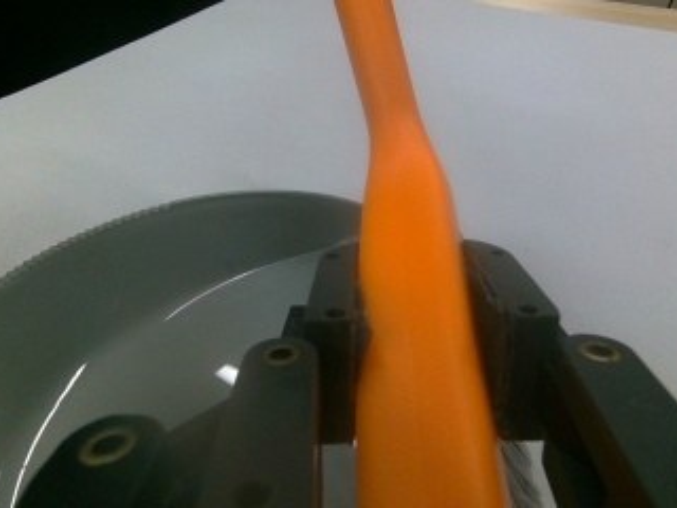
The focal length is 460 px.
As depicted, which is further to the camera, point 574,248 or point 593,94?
point 593,94

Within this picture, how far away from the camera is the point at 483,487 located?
6.4cm

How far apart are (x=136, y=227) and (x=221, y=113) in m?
0.135

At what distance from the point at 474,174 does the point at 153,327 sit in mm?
151

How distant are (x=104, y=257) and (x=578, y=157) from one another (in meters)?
0.207

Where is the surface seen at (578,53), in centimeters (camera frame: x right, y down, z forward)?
(15.1, -12.6, 27.8)

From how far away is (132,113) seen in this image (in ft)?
0.998

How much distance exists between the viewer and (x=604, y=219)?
0.181m

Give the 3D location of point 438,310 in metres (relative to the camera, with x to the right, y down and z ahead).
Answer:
(0.019, 0.011, 0.086)

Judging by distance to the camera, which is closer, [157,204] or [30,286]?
[30,286]

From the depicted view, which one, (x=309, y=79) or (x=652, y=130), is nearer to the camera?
(x=652, y=130)

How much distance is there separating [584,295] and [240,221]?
133mm

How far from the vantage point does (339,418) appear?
78 mm

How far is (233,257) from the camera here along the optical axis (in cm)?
18.7

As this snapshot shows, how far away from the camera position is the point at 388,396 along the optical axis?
2.98 inches

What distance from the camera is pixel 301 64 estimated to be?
1.054 ft

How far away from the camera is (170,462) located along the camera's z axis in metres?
0.060

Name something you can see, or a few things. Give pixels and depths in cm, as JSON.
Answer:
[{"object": "orange shaft", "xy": [419, 318], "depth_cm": 8.5}]
